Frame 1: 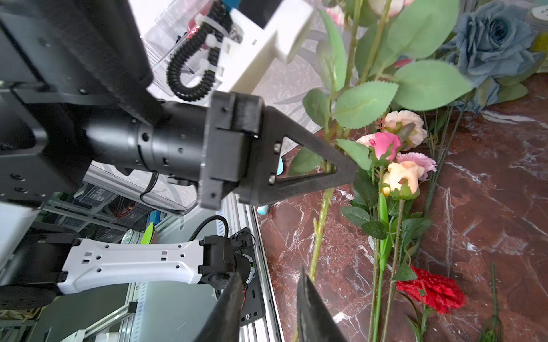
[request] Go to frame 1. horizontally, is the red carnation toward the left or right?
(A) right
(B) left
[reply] (A) right
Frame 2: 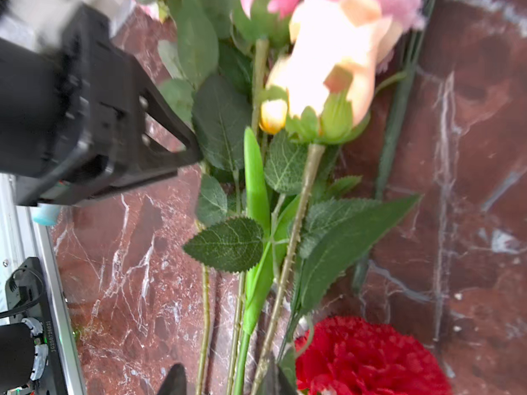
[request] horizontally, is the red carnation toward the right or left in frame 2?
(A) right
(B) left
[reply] (A) right
